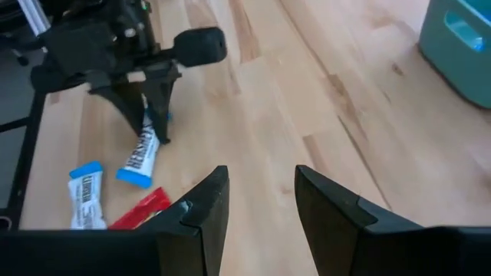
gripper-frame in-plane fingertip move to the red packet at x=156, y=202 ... 9.8 centimeters left, 9.2 centimeters down
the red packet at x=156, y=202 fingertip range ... 17.6 centimeters
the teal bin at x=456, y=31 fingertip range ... 23.5 centimeters
